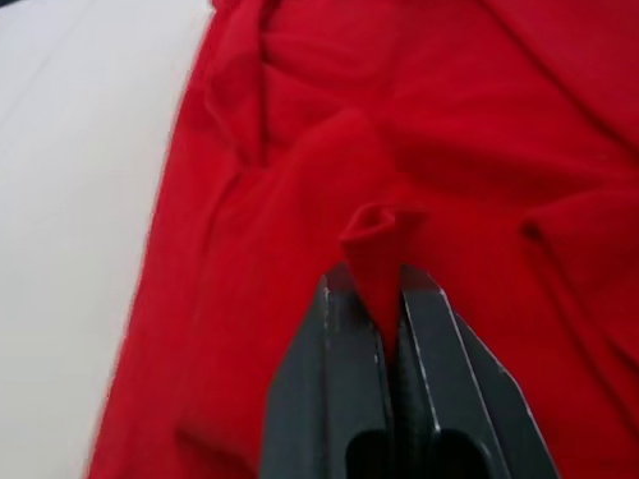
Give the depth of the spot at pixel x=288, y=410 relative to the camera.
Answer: 6.3 centimetres.
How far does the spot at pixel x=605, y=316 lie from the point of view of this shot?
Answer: 9.4 centimetres.
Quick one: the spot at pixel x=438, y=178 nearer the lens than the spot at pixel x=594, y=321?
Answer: No.
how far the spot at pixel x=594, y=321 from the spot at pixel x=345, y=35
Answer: 15.1 centimetres.
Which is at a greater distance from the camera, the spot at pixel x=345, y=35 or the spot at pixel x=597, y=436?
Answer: The spot at pixel x=345, y=35.
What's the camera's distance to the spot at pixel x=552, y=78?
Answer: 13.6 centimetres.
